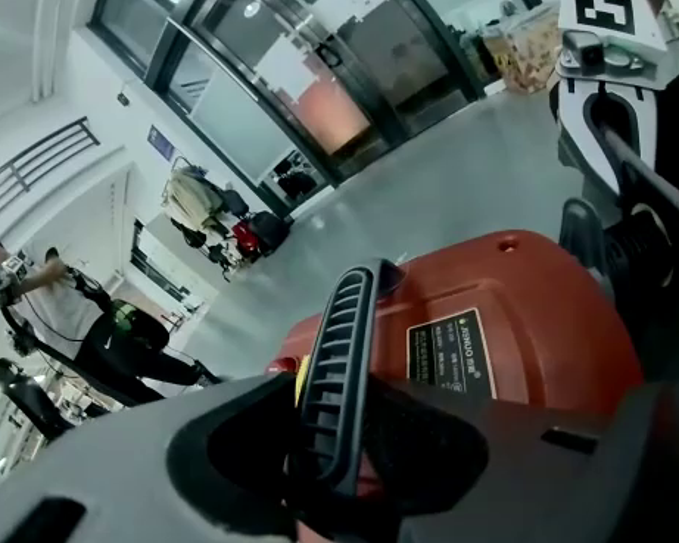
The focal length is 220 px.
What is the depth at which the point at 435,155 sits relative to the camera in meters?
1.334

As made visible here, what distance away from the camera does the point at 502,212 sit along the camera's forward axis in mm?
663

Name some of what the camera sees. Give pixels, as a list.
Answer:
- red vacuum cleaner [514, 315]

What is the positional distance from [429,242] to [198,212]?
2401 mm

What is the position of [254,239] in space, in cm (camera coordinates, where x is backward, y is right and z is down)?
(-246.5, -99.8, -38.0)

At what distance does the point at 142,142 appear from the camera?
207.2 centimetres

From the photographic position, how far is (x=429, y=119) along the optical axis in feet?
5.805

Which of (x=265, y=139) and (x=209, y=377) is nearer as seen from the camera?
(x=209, y=377)

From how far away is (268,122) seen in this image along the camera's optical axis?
209.2 cm

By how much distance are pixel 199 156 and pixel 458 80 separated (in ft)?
9.346

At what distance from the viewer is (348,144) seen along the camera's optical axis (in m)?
2.130

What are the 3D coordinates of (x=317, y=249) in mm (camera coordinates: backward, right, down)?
(-1581, -158, -159)

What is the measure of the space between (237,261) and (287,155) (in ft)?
5.018

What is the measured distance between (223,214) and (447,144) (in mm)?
2608

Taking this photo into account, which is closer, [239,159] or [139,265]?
[239,159]

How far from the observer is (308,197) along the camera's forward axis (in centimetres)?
268.9

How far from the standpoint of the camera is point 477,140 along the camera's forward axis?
108.1 centimetres

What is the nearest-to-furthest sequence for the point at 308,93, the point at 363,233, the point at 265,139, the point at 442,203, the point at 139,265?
the point at 442,203 < the point at 363,233 < the point at 308,93 < the point at 265,139 < the point at 139,265
